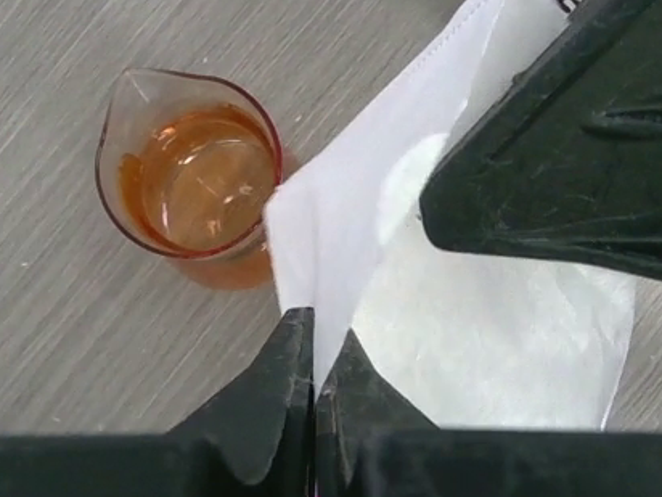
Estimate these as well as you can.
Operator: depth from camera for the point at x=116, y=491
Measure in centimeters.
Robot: 3.2 cm.
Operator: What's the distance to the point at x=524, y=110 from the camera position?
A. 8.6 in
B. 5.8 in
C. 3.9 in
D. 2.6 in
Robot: C.
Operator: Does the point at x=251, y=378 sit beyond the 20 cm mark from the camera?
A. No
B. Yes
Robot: A.
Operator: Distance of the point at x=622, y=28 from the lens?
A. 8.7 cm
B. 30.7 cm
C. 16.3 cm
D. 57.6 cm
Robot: A.
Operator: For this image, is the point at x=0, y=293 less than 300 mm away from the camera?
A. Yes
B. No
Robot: B.
